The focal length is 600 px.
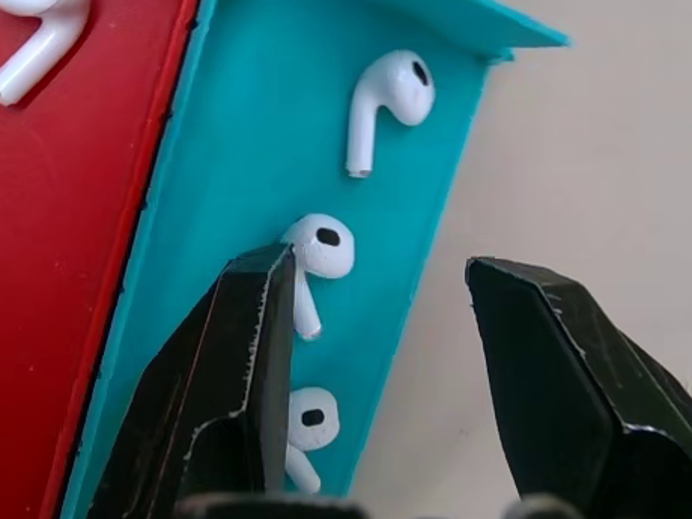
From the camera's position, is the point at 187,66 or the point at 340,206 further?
the point at 340,206

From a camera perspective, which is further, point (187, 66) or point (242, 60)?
point (242, 60)

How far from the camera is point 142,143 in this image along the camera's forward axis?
0.350 ft

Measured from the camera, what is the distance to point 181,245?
12.2 centimetres

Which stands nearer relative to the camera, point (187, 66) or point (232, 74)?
point (187, 66)

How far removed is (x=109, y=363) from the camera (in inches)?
4.13

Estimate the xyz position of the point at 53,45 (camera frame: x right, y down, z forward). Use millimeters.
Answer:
(-52, -38, 103)

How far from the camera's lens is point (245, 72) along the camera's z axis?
11.8cm

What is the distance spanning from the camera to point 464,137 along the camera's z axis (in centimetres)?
13.7

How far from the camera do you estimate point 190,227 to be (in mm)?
122

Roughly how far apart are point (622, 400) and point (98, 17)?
105mm

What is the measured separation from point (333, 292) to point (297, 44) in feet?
0.18

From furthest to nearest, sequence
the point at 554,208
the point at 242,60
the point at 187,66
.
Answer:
the point at 554,208, the point at 242,60, the point at 187,66

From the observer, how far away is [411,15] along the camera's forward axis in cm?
12.4

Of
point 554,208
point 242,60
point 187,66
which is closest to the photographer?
point 187,66

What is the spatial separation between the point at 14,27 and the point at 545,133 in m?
0.12

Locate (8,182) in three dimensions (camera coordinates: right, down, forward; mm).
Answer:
(-63, -14, 109)

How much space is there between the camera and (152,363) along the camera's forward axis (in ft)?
0.23

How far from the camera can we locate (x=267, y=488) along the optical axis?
0.07 meters

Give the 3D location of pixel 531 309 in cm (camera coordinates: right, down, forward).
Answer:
(2.5, 0.7, 8.0)

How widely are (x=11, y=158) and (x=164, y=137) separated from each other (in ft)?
0.11

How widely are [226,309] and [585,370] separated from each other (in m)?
0.04
